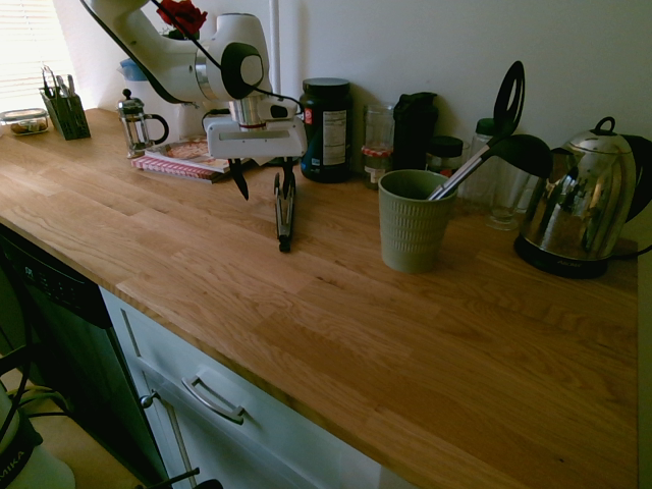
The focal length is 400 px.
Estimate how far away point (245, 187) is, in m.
0.85
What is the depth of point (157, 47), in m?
0.62
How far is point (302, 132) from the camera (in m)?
0.77
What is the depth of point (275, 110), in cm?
73.9
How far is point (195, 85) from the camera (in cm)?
63.7
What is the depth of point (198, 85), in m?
0.64
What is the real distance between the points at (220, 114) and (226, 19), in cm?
17.4
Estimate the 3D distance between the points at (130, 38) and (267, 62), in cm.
23.4
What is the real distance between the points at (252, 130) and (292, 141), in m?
0.08
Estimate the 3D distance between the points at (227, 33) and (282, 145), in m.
0.22
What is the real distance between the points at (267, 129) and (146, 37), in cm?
25.4
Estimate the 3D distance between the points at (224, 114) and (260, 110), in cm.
8.9
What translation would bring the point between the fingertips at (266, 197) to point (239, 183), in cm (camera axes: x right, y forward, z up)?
-5.3, -2.4, 2.5
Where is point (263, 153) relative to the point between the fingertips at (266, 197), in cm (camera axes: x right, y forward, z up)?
0.5, -7.2, 7.9
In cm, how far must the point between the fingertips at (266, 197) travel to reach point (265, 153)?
10.7
